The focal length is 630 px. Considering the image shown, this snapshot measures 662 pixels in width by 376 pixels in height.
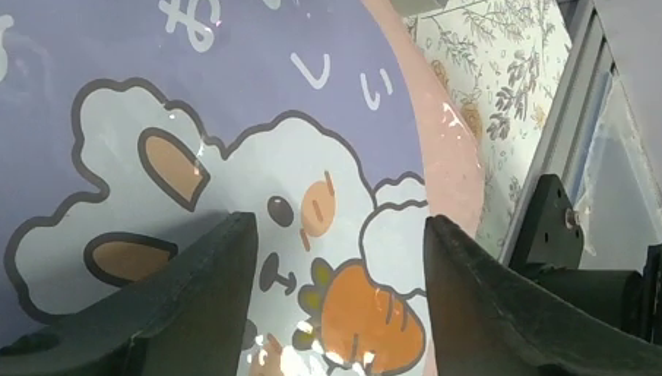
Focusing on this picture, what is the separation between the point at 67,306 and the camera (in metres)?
0.123

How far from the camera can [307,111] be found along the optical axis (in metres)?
0.175

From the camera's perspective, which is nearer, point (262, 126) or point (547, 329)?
point (547, 329)

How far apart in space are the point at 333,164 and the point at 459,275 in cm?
8.3

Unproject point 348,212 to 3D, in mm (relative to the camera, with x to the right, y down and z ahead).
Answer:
(5, 7, 186)

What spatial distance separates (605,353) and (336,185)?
4.64 inches

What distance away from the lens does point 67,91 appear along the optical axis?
0.408ft

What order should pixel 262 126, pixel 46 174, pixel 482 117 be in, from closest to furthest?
pixel 46 174, pixel 262 126, pixel 482 117

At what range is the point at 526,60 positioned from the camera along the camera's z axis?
43.5 cm

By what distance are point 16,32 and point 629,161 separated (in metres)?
0.589

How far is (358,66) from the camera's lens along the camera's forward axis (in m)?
0.192

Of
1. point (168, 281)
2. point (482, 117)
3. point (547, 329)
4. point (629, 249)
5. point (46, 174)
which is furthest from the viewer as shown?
point (629, 249)

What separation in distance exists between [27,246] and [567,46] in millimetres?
472

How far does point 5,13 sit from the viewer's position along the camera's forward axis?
0.378ft

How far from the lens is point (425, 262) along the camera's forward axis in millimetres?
147

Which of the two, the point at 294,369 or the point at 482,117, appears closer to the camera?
the point at 294,369

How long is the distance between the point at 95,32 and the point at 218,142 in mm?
38

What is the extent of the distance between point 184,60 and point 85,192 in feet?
0.127

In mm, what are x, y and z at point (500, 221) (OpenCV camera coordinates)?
(105, 20, 388)

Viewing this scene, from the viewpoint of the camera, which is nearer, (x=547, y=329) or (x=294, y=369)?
(x=547, y=329)

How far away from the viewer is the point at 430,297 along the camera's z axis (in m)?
0.139

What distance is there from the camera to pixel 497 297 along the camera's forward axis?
0.093 metres

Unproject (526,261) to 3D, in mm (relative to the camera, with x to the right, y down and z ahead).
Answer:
(121, 45, 389)
